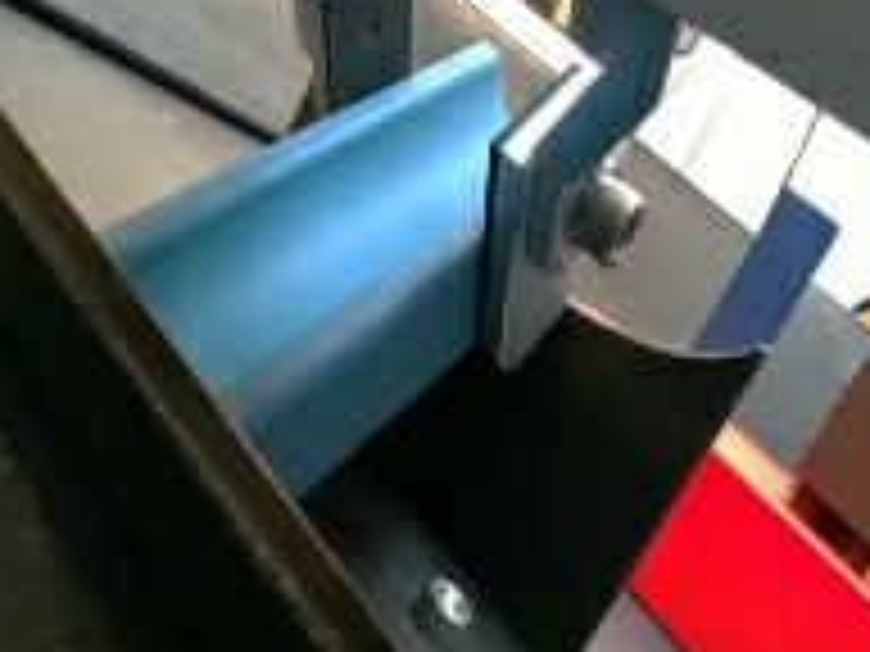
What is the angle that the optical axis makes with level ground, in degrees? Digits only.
10
